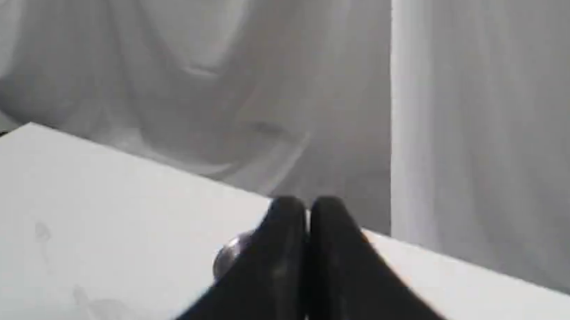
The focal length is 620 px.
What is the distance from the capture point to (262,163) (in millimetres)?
1762

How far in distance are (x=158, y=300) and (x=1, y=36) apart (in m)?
1.811

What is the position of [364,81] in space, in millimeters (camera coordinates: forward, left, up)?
(1436, -187, 185)

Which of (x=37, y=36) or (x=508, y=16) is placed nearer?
(x=508, y=16)

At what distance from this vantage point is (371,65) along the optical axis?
1407 mm

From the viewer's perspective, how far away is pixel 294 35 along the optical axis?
149.3 cm

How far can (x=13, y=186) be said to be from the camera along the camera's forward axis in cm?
87.6

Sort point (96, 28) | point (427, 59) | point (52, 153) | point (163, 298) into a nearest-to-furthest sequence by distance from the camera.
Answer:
1. point (163, 298)
2. point (52, 153)
3. point (427, 59)
4. point (96, 28)

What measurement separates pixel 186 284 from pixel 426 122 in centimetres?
84.8

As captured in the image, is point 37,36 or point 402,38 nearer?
point 402,38

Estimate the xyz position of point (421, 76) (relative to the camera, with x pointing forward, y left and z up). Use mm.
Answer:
(1343, -300, 184)

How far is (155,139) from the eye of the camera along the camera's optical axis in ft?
6.498

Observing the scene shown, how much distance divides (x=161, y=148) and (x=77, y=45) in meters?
0.423

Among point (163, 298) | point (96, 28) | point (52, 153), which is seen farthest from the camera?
point (96, 28)

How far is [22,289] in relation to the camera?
69.3cm

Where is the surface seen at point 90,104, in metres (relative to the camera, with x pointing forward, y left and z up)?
(2.067, 0.643, 0.187)

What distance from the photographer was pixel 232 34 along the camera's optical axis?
5.235 feet

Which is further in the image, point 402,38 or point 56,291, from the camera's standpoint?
point 402,38

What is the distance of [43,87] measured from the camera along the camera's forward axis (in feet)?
7.125

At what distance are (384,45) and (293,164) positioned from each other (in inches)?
18.58

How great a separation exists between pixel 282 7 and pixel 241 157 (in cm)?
49.9

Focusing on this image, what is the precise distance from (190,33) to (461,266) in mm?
1188

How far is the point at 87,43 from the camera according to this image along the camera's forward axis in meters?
1.930
